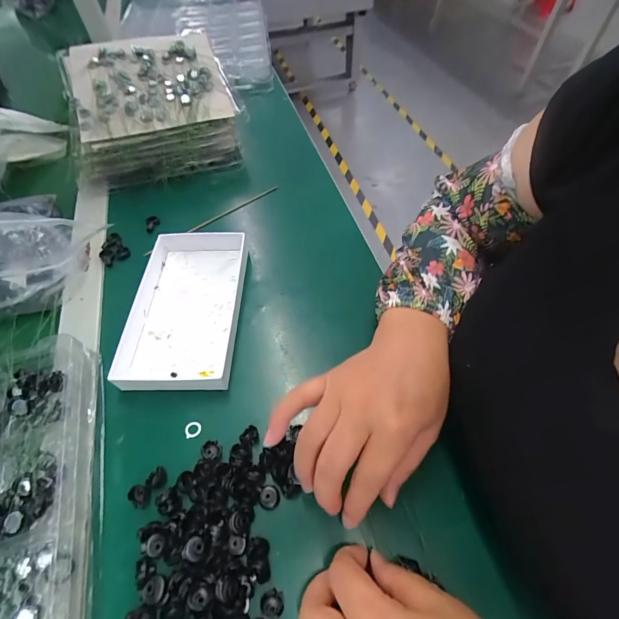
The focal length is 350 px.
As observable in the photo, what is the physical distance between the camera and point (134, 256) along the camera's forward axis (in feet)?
1.360

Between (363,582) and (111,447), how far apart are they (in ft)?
0.722

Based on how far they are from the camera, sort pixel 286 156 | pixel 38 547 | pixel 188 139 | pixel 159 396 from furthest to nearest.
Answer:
1. pixel 286 156
2. pixel 188 139
3. pixel 159 396
4. pixel 38 547

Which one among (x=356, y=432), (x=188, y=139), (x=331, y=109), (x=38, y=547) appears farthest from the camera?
(x=331, y=109)

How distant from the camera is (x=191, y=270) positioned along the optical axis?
393mm

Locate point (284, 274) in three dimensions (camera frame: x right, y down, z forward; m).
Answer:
(-0.030, -0.041, 0.408)

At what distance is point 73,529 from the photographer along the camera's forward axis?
25.1 cm

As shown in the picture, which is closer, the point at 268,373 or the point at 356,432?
the point at 356,432

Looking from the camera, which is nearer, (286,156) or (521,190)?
(521,190)

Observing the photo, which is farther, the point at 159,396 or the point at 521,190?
the point at 159,396

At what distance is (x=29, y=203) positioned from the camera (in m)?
0.430

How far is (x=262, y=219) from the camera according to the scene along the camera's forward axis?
1.492ft

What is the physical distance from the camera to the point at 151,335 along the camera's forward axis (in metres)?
0.346

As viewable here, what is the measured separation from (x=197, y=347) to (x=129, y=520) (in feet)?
0.477

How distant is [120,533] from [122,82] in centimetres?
52.5

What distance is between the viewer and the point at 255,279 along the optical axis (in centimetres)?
39.2

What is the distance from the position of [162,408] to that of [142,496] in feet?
0.227

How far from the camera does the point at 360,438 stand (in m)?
0.207

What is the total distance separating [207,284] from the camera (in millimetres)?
382

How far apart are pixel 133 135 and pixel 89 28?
51.4 centimetres

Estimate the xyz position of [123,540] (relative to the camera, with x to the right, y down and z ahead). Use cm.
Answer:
(-13.6, 16.9, 25.2)

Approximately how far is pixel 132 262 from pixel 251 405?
23.8cm

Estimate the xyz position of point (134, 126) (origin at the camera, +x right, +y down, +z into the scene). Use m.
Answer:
(-0.224, -0.235, 0.443)
